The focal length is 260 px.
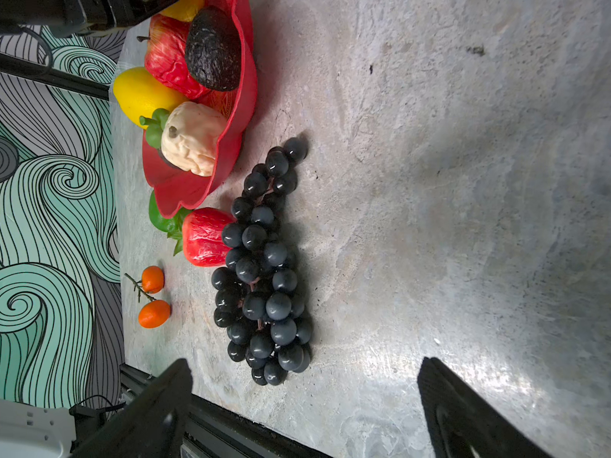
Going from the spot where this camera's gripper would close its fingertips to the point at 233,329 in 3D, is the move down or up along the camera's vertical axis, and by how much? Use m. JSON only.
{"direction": "down", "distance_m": 0.024}

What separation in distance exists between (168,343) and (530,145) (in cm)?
50.4

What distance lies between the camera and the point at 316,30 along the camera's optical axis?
19.7 cm

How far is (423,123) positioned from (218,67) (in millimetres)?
180

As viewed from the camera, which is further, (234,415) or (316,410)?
(234,415)

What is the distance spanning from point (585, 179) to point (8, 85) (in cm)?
104.7

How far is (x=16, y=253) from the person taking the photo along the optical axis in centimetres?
58.7

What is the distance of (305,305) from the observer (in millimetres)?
209

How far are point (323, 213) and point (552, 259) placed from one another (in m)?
0.127

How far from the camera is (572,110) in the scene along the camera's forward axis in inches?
4.11

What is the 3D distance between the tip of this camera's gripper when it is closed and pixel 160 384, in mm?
46

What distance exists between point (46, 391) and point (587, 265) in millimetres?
901

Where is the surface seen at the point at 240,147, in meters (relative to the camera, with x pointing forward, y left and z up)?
(0.271, 0.068, 0.080)

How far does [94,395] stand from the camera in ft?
2.070

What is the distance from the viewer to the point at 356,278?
0.176 m

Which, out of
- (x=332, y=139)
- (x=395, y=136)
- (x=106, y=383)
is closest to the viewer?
(x=395, y=136)

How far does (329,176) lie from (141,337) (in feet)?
1.842

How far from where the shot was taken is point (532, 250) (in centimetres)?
11.4

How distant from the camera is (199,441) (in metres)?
0.348

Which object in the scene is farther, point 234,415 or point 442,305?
point 234,415

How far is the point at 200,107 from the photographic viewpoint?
0.232 metres

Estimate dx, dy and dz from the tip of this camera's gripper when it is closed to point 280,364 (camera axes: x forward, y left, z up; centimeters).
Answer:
(9.2, 1.7, -4.2)

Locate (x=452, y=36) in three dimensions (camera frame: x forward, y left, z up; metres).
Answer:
(0.134, -0.077, 0.094)

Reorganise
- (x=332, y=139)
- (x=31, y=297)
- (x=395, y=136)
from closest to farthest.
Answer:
(x=395, y=136)
(x=332, y=139)
(x=31, y=297)

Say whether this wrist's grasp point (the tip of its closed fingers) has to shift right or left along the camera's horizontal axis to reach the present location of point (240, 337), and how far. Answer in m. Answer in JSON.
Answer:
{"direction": "left", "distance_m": 0.049}

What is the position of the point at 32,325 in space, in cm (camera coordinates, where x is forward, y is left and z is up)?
(58.4, 61.8, -20.4)
